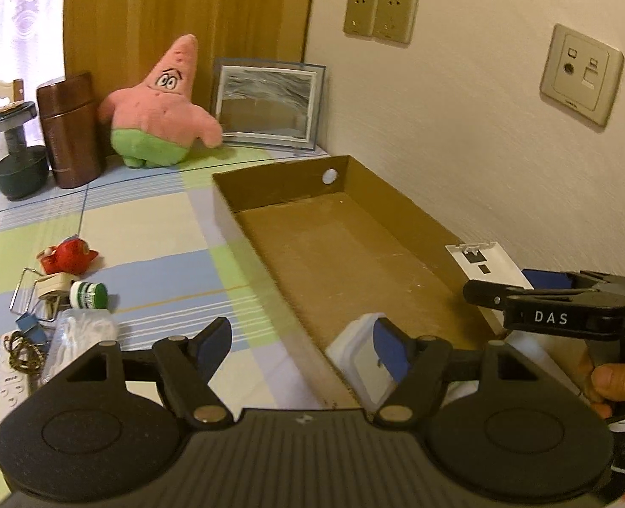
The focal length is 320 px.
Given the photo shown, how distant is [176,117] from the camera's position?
44.9 centimetres

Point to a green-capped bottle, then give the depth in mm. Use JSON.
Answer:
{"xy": [89, 294], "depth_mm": 250}

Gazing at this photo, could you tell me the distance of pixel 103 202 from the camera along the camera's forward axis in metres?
0.409

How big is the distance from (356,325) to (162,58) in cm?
54.2

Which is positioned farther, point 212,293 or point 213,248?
point 213,248

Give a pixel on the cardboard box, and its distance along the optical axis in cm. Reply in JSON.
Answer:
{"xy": [346, 248], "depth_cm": 39.4}

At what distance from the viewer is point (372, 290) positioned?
1.129ft

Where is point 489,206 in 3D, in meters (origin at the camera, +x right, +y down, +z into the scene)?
(0.217, -0.056, 0.344)

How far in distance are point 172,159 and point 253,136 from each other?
6.68 inches

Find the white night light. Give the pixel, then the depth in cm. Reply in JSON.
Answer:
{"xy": [361, 367], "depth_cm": 21.7}

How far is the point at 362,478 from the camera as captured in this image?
44mm

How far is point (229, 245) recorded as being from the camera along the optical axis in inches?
14.32

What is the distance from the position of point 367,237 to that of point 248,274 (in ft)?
0.576

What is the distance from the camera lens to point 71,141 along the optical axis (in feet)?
1.279

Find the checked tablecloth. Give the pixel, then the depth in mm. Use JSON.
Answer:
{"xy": [142, 231], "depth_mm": 372}

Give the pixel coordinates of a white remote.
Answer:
[12, 379]

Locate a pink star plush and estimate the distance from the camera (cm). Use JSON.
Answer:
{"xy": [159, 107], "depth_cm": 42.8}

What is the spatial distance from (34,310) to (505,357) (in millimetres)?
403

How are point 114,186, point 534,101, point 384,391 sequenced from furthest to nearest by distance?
1. point 114,186
2. point 534,101
3. point 384,391

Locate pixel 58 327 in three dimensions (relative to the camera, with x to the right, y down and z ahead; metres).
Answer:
(-0.230, 0.069, 0.215)

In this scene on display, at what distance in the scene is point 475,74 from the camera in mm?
303

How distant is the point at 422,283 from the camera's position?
36.0 cm

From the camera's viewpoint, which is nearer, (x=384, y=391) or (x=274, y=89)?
(x=384, y=391)
